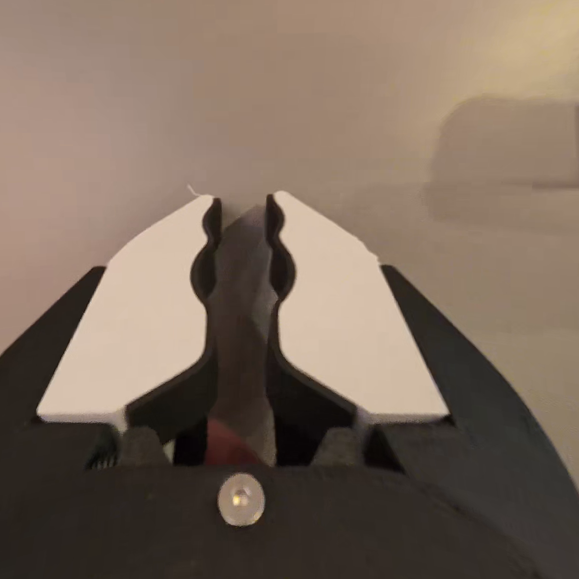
**Between the spot at pixel [498, 215] and the spot at pixel [372, 431], what's closest to the camera? Answer in JSON.**
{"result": "spot at pixel [372, 431]"}

**What's the front-to-back distance from the spot at pixel [143, 506] to the bare grey table seen at [232, 19], relative to the camera in cm? Answer in JSON.**
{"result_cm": 8.4}

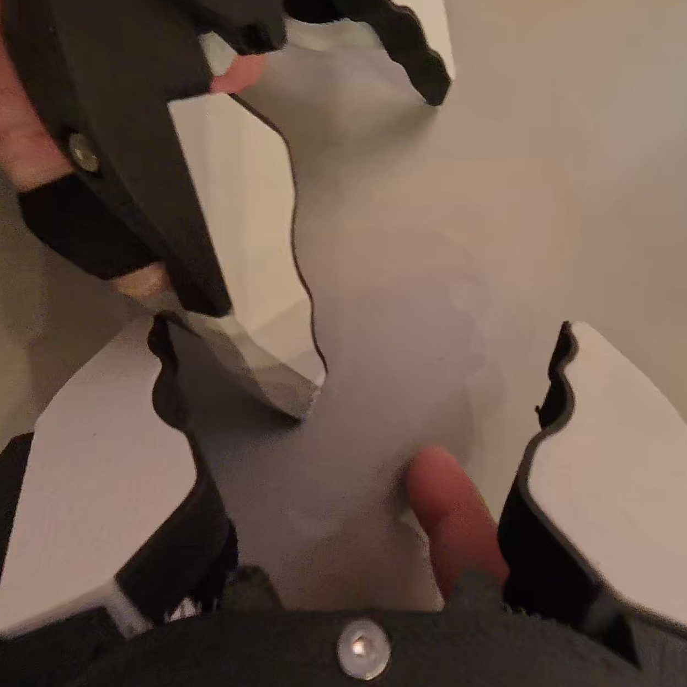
**Between the spot at pixel [357, 93] and the spot at pixel [304, 376], what's closest to the camera? Answer in JSON.**
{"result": "spot at pixel [304, 376]"}

**What's the front-to-back distance from the spot at pixel [278, 249] to the spot at pixel [523, 339], relative to the camera in cm? Answer in JSON.**
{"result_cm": 6.5}

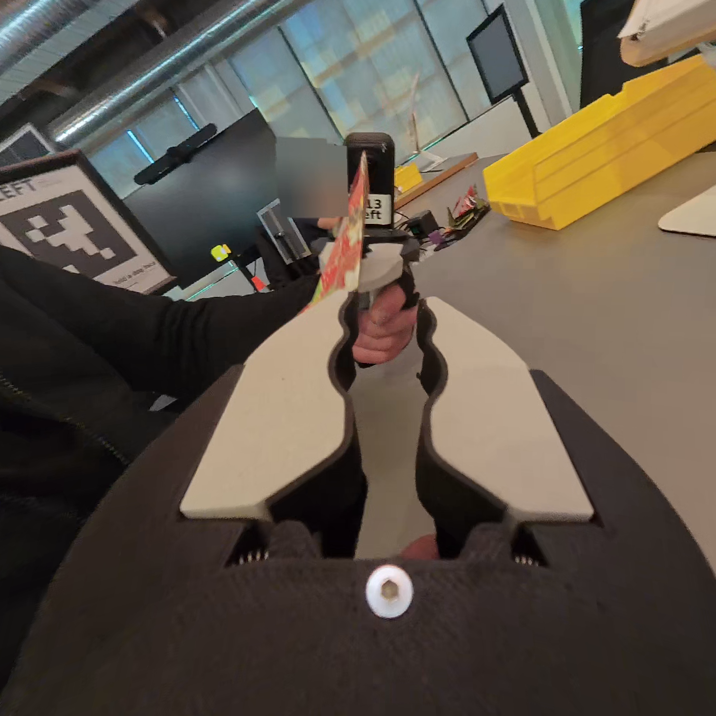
**Between the framed black-and-white marker card seen at [67, 229] and the spot at pixel [32, 19], what's closest to the camera? Answer in JSON.**
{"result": "framed black-and-white marker card seen at [67, 229]"}

**What's the front-to-back distance from the spot at pixel [631, 488] to the spot at pixel [53, 543], relative to the camera in cm? Answer in JSON.**
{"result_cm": 20.3}

